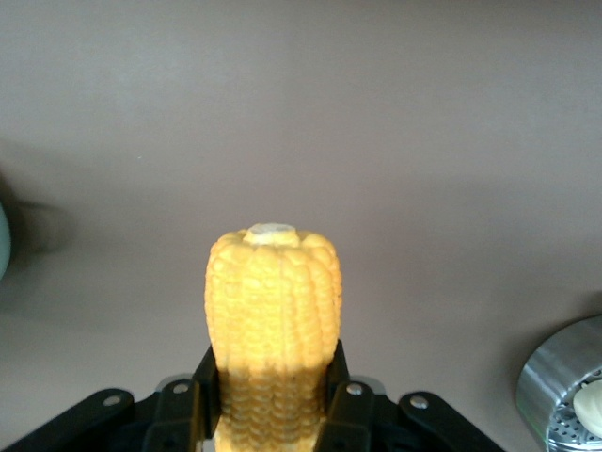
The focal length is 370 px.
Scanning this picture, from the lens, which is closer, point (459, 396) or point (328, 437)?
point (328, 437)

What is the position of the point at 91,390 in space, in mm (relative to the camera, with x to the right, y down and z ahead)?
(-339, 260, 577)

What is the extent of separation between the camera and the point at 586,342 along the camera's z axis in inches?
17.86

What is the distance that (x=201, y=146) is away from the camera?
452 millimetres

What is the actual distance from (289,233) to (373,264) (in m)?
0.370

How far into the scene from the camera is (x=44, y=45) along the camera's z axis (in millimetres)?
429

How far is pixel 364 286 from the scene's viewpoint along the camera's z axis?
49.5 cm

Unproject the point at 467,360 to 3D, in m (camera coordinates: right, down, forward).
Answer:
(0.235, 0.191, 0.520)

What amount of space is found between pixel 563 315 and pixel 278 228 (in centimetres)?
52.4

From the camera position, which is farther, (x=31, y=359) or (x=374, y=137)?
(x=31, y=359)

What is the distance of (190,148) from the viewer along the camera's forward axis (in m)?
0.454

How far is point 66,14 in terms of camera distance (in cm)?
41.7

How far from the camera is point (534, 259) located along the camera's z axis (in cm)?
47.0

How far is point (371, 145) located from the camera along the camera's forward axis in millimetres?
440

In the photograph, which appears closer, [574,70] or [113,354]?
[574,70]

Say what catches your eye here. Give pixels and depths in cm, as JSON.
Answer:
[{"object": "corn", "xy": [272, 311], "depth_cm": 11.6}]

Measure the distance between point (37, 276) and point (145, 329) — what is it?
17.1 cm

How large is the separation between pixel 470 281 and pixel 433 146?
0.617 ft
